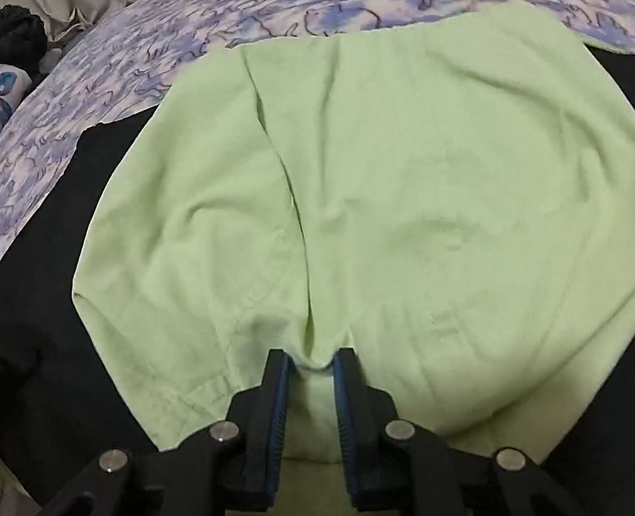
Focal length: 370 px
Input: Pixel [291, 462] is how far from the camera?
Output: 101 millimetres.
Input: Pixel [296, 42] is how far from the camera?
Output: 204 millimetres.
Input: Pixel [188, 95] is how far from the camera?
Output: 183 millimetres.
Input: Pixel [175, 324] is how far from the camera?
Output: 130 millimetres.
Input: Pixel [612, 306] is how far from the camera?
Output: 90 millimetres.
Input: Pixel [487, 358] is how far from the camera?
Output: 95 millimetres.
